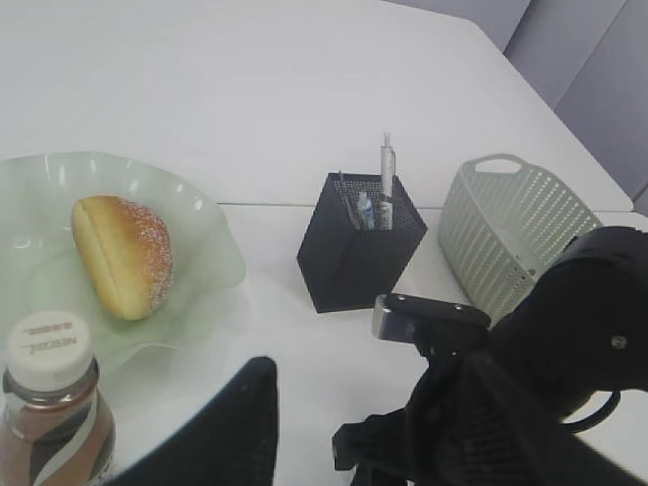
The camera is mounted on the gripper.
the black pen holder breadth:
94 mm
the black pen holder or the bottle at 58,422 nearer camera:
the bottle
